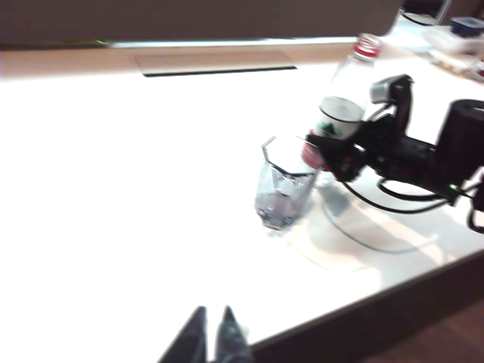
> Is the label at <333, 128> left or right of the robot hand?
right
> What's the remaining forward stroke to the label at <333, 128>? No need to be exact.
around 38 cm
